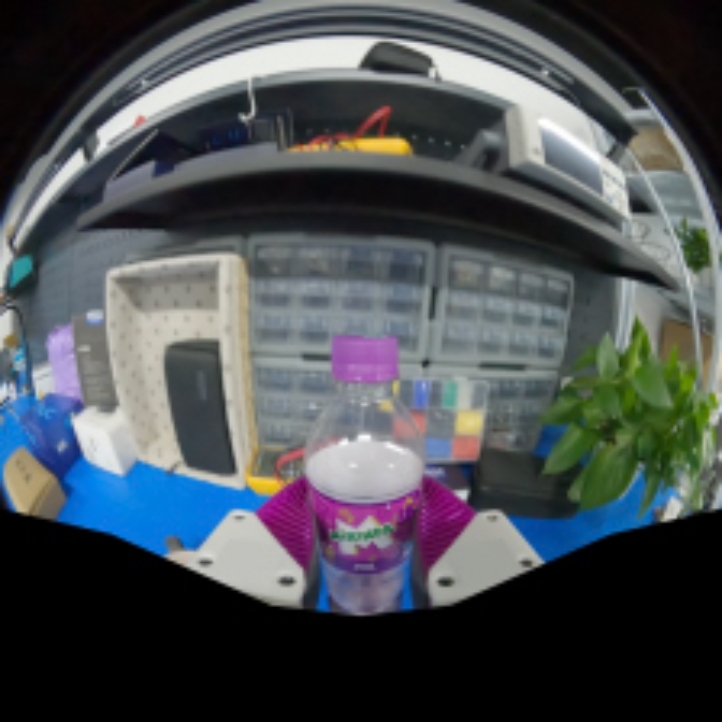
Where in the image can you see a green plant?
(633, 420)

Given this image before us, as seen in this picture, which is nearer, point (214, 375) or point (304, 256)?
point (214, 375)

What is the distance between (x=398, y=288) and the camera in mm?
399

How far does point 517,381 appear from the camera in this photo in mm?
449

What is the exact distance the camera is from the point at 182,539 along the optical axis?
257 mm

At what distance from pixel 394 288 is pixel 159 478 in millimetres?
504

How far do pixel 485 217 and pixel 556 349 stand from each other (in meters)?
0.270

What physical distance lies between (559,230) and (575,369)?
0.249m

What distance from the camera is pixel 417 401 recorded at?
0.402m

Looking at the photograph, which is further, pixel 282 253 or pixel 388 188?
pixel 282 253

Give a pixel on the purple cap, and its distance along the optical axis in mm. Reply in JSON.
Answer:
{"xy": [365, 362], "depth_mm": 110}

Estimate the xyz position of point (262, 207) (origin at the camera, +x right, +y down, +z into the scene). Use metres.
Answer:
(-0.194, -0.297, 0.469)

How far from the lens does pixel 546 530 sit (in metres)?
0.300

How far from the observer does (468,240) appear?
0.525 meters

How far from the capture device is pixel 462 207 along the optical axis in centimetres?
35.8

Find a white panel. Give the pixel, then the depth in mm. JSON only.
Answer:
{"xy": [243, 556], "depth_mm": 69}

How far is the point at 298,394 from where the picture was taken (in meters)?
0.444

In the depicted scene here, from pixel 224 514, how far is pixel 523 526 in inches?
17.69

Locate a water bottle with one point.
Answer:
[365,485]

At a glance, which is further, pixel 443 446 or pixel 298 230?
pixel 298 230

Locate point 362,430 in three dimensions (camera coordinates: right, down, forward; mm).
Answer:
(0, 28, 111)
